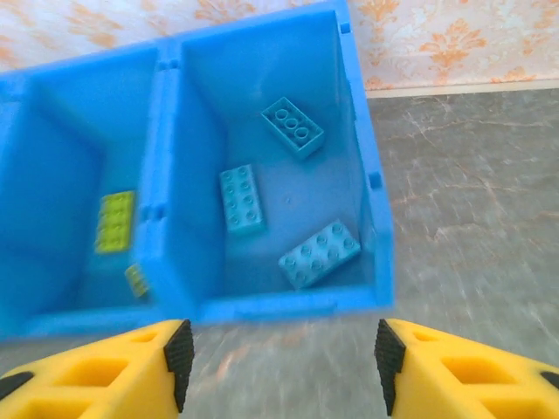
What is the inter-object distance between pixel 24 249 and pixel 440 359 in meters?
0.33

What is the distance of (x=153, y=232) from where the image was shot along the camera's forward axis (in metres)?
0.22

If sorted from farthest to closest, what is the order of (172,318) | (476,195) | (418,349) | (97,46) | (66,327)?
(97,46)
(476,195)
(66,327)
(172,318)
(418,349)

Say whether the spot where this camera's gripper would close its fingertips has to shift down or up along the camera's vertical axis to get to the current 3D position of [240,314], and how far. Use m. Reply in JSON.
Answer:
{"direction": "down", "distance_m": 0.044}

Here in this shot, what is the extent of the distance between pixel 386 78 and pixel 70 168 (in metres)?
0.35

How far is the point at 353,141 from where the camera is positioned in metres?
0.27

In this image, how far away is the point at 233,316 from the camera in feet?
0.82

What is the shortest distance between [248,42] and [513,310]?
0.31 m

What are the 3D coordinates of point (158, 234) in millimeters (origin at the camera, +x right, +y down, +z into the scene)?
(-81, 18, 222)

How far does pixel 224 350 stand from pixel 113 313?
0.314 ft

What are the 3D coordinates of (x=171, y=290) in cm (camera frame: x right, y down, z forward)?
(-7.6, 5.7, 23.3)

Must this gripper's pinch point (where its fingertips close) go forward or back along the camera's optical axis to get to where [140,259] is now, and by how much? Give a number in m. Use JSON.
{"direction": "forward", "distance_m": 0.125}

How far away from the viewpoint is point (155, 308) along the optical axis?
26.1 centimetres

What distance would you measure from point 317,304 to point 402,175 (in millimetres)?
159

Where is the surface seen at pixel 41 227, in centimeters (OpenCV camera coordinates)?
(-21.8, 1.9, 30.5)

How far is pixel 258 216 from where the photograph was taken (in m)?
0.31

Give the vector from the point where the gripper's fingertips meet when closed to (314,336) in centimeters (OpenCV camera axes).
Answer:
(2.5, 7.3, 19.1)

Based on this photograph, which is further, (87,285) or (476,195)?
(87,285)

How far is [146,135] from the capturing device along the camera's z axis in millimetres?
397

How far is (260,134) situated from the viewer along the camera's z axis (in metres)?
0.37

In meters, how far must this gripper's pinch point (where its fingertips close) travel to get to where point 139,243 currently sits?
0.16

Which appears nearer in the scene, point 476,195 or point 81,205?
point 476,195

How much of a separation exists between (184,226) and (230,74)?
163mm

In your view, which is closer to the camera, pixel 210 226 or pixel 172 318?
pixel 172 318

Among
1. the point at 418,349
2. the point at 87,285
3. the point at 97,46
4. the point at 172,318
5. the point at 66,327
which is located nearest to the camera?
the point at 418,349

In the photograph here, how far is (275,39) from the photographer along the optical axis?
11.68 inches

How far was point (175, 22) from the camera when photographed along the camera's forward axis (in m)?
0.34
